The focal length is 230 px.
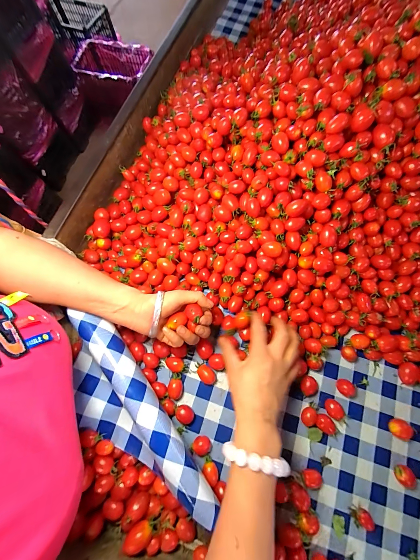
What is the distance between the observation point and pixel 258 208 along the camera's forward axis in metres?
0.37

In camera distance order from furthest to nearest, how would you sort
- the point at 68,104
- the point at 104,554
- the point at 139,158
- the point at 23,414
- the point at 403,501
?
the point at 68,104 → the point at 139,158 → the point at 403,501 → the point at 104,554 → the point at 23,414

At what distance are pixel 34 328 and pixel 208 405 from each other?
0.921ft

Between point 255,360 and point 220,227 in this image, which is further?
point 220,227

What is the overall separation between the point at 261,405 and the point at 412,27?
589mm

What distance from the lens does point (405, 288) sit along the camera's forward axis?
39.5cm

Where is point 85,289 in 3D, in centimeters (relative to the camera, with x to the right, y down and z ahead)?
(-17.1, 1.1, 33.6)

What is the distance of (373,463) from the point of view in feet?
1.23

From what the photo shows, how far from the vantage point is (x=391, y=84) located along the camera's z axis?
30.3cm

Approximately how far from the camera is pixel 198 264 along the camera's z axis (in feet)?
1.34

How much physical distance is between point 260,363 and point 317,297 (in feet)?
0.52

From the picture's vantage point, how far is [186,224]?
0.41 meters

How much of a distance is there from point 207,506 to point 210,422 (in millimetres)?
109

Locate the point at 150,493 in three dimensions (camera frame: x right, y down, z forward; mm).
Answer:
(-83, 304, 367)

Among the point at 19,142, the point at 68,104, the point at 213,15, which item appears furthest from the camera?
the point at 68,104

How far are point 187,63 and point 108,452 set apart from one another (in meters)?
0.80

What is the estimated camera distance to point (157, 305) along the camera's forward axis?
13.42 inches

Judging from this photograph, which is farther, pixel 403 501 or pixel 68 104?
pixel 68 104

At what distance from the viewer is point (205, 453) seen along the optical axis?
383 millimetres

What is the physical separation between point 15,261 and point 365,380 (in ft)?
1.84

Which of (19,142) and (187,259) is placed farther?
(19,142)

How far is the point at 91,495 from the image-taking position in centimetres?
35.1

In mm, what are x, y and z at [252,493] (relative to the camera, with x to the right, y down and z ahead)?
(44, 213, 250)
